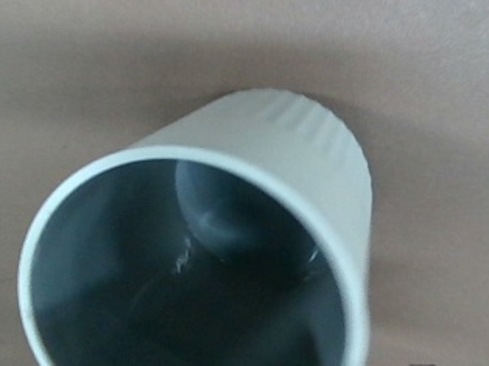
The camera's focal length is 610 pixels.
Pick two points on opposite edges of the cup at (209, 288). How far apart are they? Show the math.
True size ≈ 8.3 cm
Opposite edges: (19, 286), (364, 291)
Apparent size = √((364 − 19)² + (291 − 286)²) = 345 px
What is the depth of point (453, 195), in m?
0.229
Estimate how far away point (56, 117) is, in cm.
22.9
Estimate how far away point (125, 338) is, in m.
0.176
